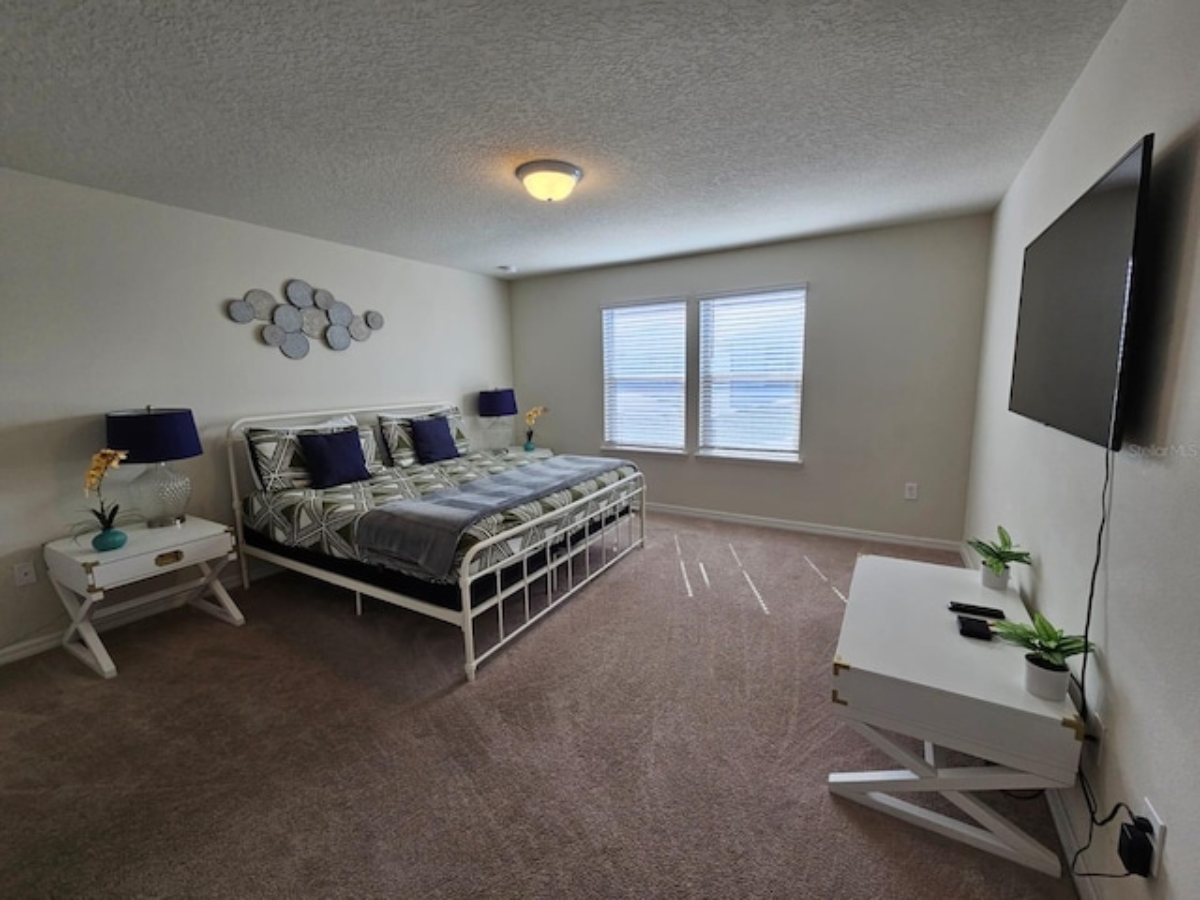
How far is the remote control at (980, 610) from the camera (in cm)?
183.8
